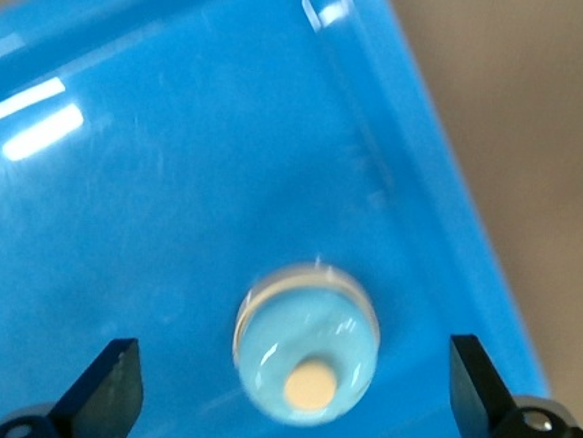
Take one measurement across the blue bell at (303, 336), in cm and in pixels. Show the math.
Real span ≈ 6.4 cm
Endpoints: (282, 270), (332, 421)
Span in the image = √((332 − 282)² + (421 − 270)²) = 159 px
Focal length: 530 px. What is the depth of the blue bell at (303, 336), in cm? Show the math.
Depth = focal length × real span ÷ span in the image = 530 × 6.4 ÷ 159 = 21.3 cm
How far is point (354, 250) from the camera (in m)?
0.236
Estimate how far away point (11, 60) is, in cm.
18.3
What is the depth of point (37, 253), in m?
0.224
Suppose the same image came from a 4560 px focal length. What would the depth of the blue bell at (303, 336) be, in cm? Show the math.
Depth = focal length × real span ÷ span in the image = 4560 × 6.4 ÷ 159 = 183.5 cm
